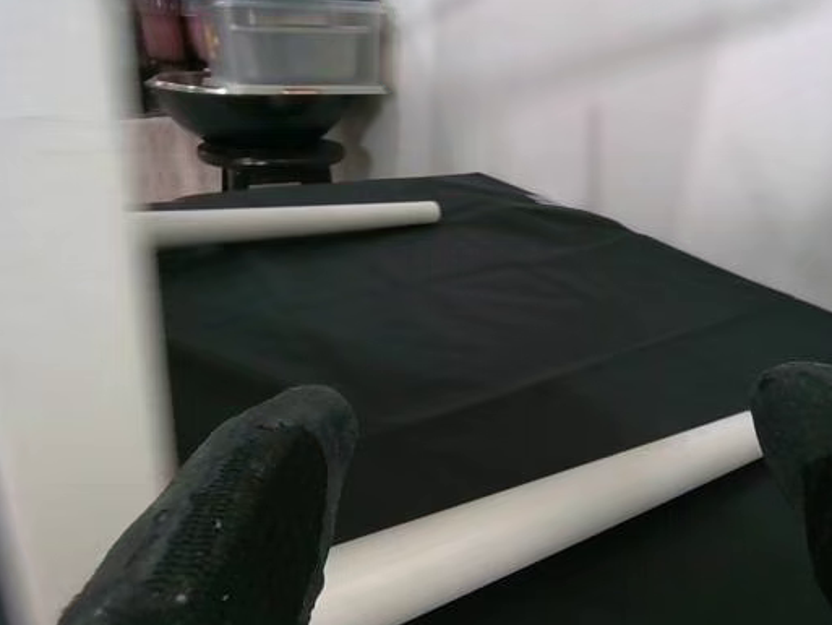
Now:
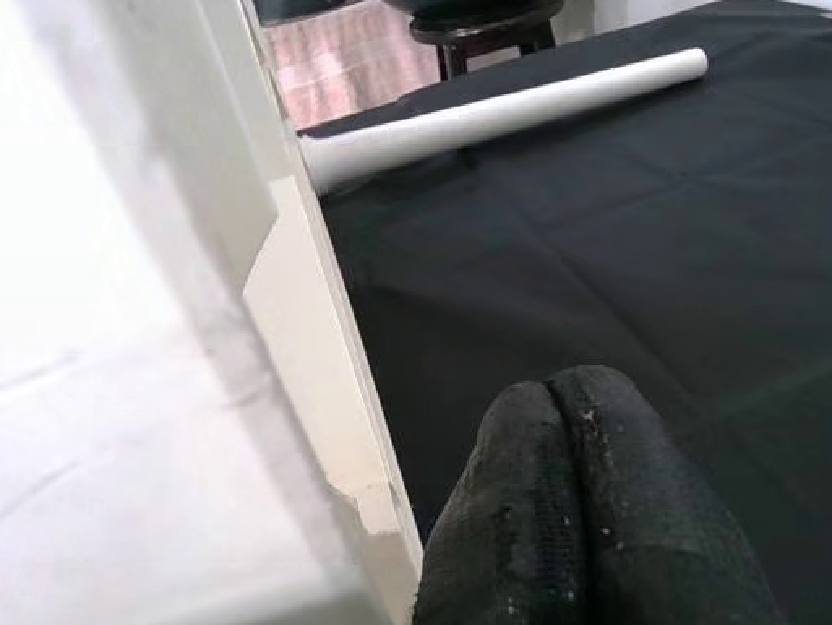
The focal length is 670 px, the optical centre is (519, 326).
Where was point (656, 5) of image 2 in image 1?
[418, 170]
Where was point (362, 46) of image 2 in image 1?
[146, 154]
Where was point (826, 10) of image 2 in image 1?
[530, 193]
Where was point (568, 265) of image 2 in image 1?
[304, 331]
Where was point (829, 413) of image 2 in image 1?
[466, 425]
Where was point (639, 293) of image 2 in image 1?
[355, 352]
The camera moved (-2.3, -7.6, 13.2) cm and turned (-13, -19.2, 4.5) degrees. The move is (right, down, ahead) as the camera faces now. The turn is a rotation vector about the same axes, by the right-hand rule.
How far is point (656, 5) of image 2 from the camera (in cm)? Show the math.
In image 1: (418, 170)
Lens distortion: small
Corrected for the turn = (418, 170) rotated by (13, 19.2, -4.5) degrees = (627, -4)
Disparity in x = 627 − 656 = -29 px
Pixels from centre = 627 − 519 = 108 px
Depth = (focal length × move right − pixels from centre × move ahead) / disparity = (670 × (-2.3) − 108 × 13.2) / (-29) = (-1541 − 1425.6) / (-29) = -2966.6 / (-29) = 102.3 cm
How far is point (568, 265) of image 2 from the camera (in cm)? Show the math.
In image 1: (304, 331)
Lens distortion: small
Corrected for the turn = (304, 331) rotated by (13, 19.2, -4.5) degrees = (529, 187)
Disparity in y = 187 − 265 = -78 px
Pixels from centre = 187 − 326 = -139 px
Depth = (focal length × move down − pixels from centre × move ahead) / disparity = (670 × (-7.6) − (-139) × 13.2) / (-78) = (-5092 − (-1834.8)) / (-78) = -3257.2 / (-78) = 41.8 cm
